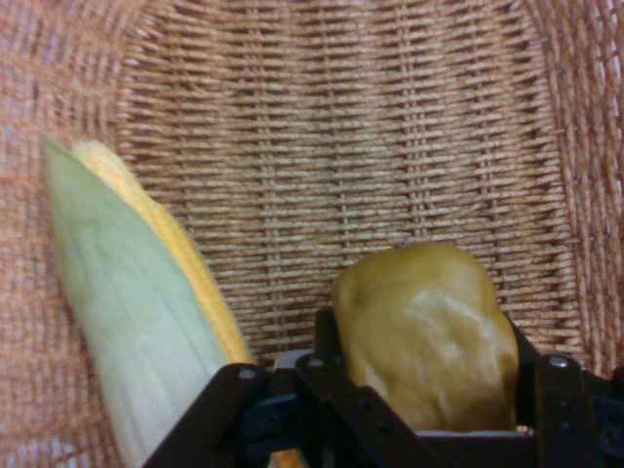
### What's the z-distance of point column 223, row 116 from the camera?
About 24.3cm

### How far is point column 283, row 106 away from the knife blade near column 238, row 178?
There isn't a knife blade in this view.

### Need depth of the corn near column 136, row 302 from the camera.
About 19.7cm

